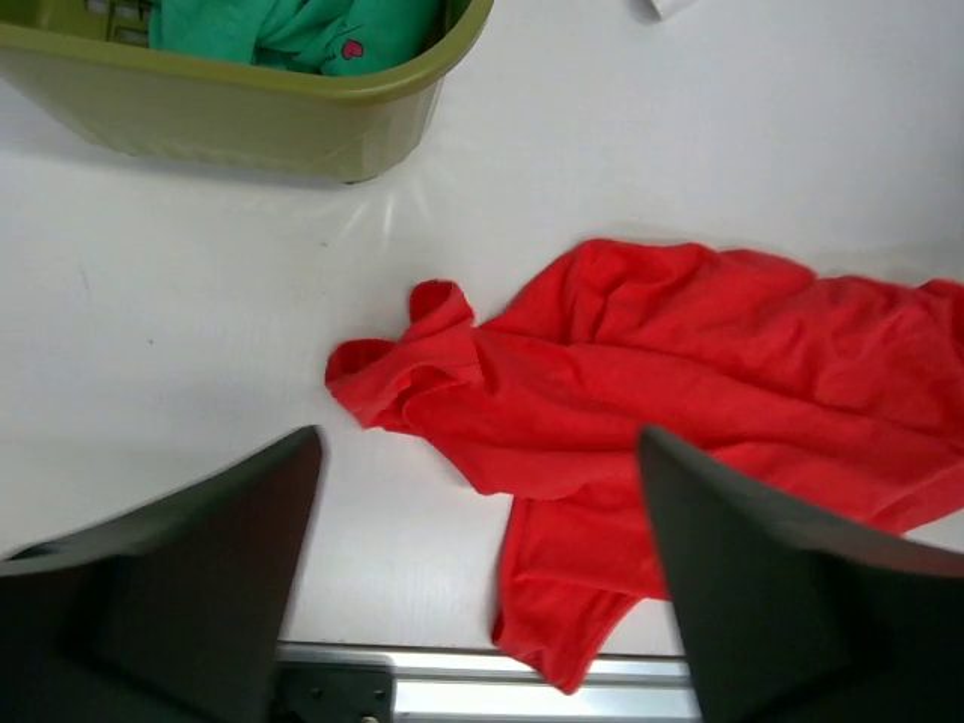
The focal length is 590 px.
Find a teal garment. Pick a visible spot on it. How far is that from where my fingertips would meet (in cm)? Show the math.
Where the fingertips would meet: at (478, 438), depth ~ 14.9 cm
Teal garment: at (309, 36), depth ~ 35.0 cm
Forward = object depth - fingertip depth = 35.0 - 14.9 = 20.1 cm
Right of the fingertips ~ -10.4 cm
Down from the fingertips ~ -21.7 cm
Total distance = sqrt(forward**2 + right**2 + down**2) = sqrt(20.1**2 + (-10.4)**2 + (-21.7)**2) = 31.4 cm
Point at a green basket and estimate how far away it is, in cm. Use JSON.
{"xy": [76, 53], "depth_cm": 22.3}
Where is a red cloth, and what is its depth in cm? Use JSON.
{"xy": [818, 384], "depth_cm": 42.4}
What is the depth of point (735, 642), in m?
0.09
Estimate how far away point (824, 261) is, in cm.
47.2
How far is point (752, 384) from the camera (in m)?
0.41
